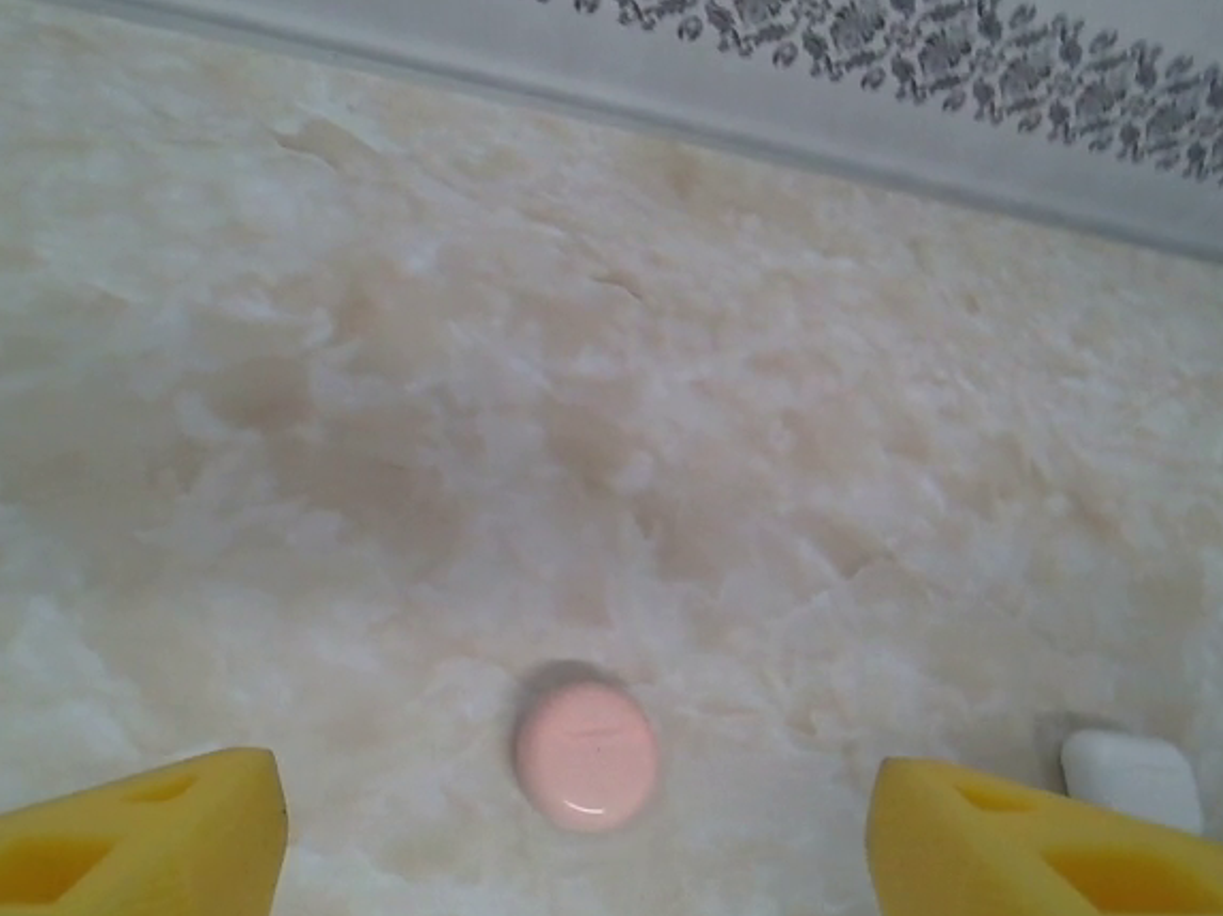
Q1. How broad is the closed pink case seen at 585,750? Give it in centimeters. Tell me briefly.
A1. The real width of the closed pink case seen at 585,750 is roughly 4.8 cm.

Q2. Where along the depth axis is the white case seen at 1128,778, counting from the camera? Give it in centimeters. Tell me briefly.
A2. The distance from the camera to the white case seen at 1128,778 is 34.4 cm.

